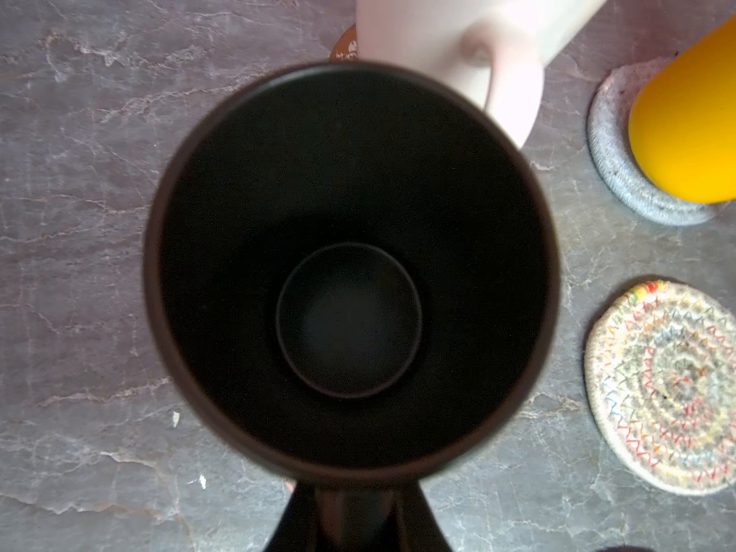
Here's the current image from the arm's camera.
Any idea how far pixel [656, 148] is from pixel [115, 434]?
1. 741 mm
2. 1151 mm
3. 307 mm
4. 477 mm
3
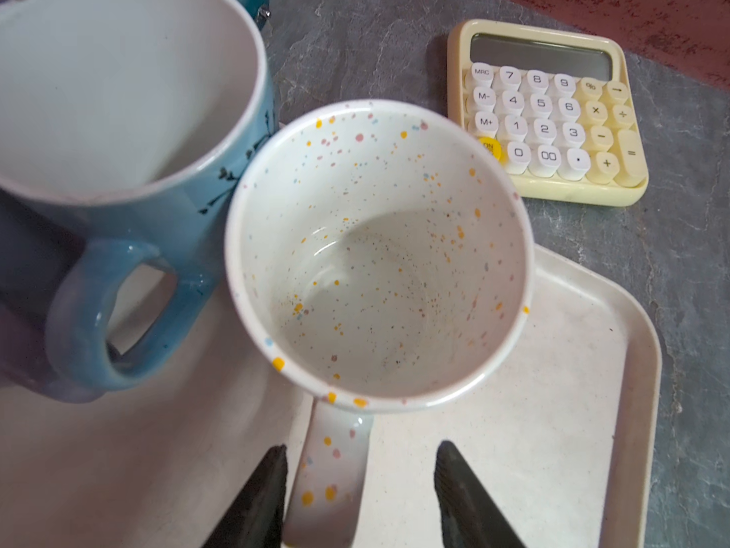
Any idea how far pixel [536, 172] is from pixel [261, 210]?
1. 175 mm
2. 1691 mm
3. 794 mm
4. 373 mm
1
